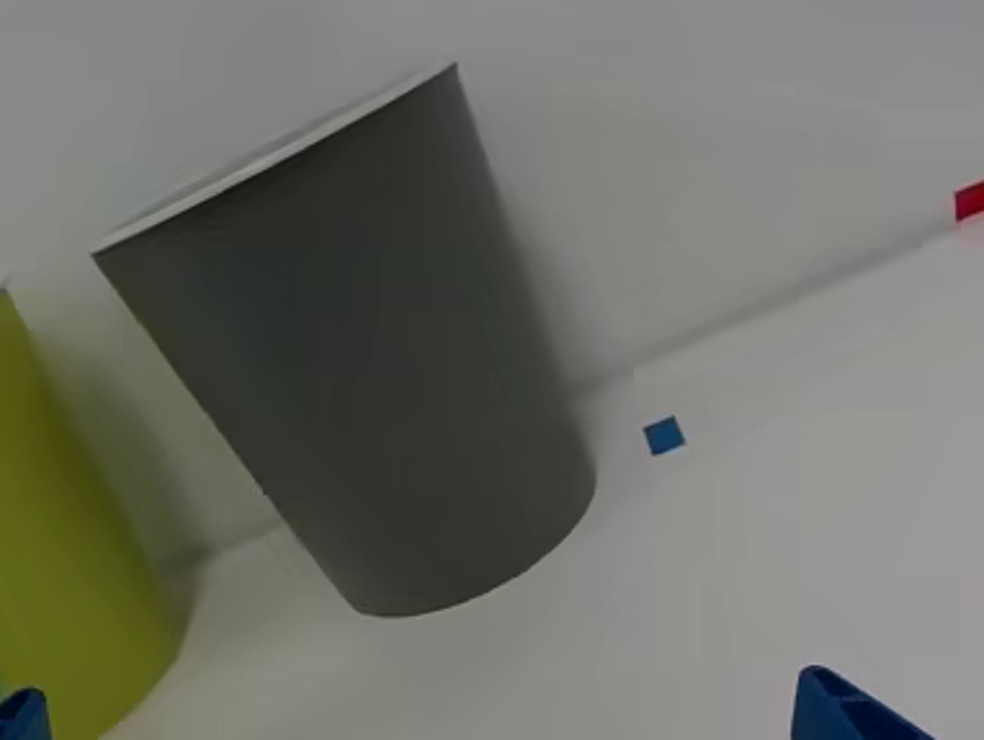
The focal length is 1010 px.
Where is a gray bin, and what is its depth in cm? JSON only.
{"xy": [369, 323], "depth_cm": 43.5}
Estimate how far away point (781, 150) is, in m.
0.597
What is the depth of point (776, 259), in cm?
62.2
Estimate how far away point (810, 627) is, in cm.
37.2
